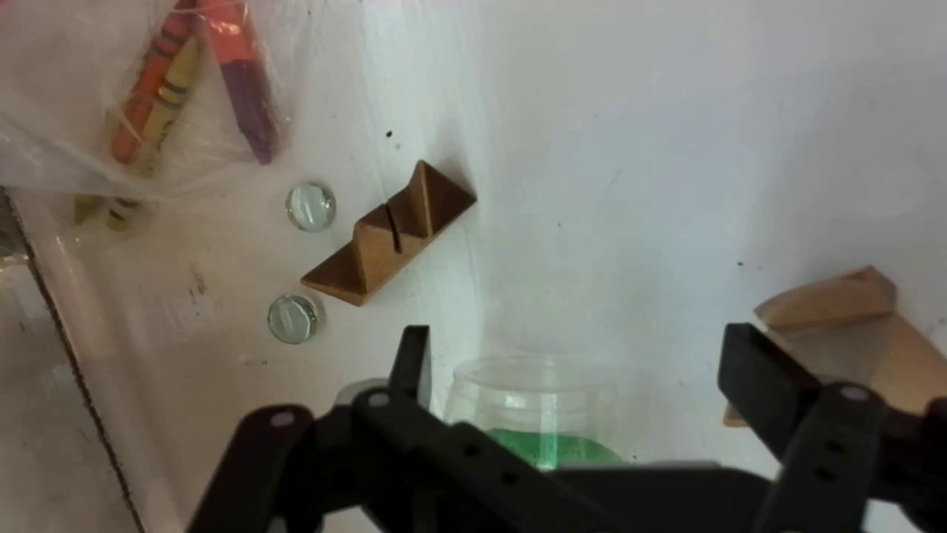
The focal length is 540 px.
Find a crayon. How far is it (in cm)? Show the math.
Location: (254, 121)
Endpoints: (226, 84), (263, 71)
Apparent size = sqrt((263 - 226)^2 + (84 - 71)^2) = 39 px
True size ≈ 1.4 cm
Distance = focal length * true size / apparent size = 540 * 1.4 / 39 = 19.4 cm
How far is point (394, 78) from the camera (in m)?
0.186
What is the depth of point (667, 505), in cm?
8.7
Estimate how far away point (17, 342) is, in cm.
24.8
